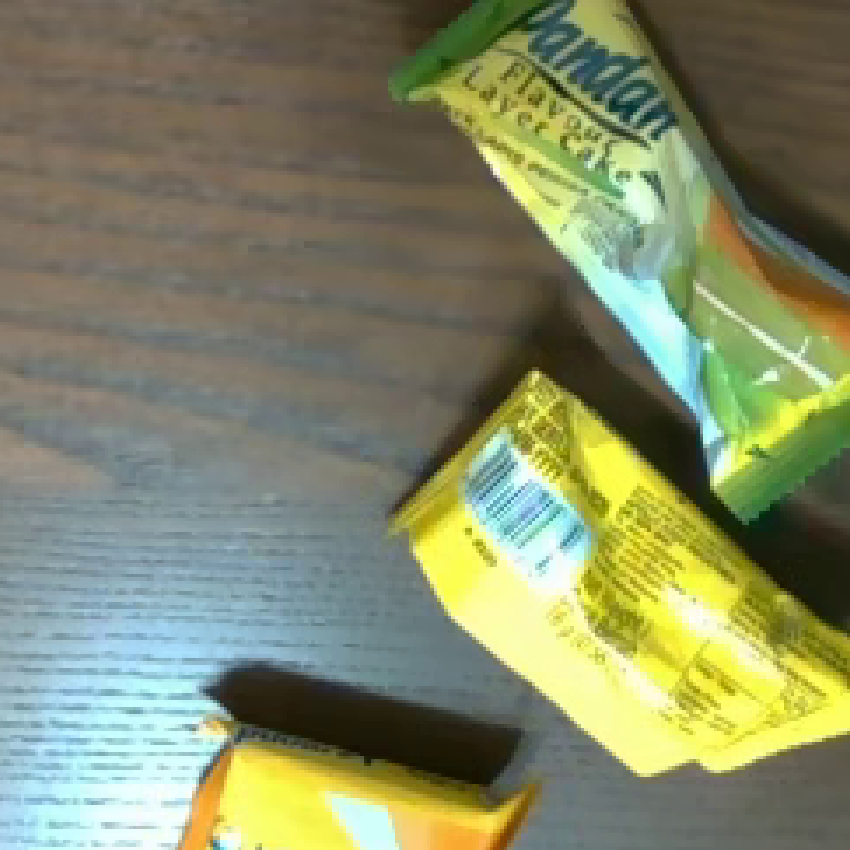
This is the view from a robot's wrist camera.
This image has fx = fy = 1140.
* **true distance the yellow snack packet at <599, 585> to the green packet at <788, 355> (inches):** 2.3
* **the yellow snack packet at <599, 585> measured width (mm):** 49
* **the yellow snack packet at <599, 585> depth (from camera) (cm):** 23.0
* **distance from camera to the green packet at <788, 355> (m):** 0.226
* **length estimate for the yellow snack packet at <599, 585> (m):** 0.097
